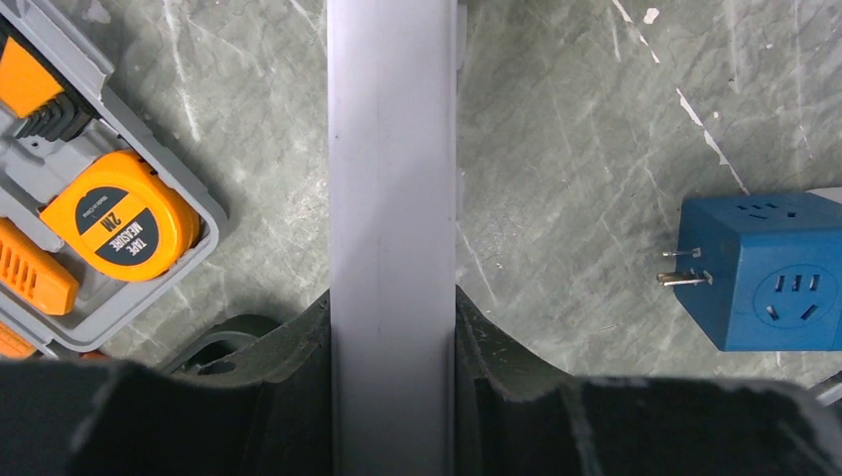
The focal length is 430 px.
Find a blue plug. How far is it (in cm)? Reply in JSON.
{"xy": [756, 278], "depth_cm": 18.0}
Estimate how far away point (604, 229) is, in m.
0.236
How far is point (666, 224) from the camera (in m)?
0.235
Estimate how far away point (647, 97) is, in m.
0.212
